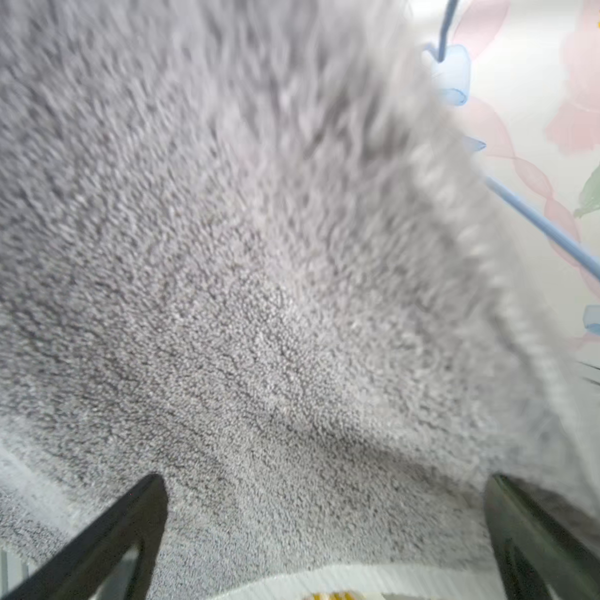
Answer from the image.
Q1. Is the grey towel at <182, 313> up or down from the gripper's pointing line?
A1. up

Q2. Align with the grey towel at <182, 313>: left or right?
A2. left

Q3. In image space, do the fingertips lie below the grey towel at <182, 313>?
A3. yes

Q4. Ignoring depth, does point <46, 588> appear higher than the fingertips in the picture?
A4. no

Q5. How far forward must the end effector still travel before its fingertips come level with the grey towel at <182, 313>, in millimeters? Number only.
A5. 21

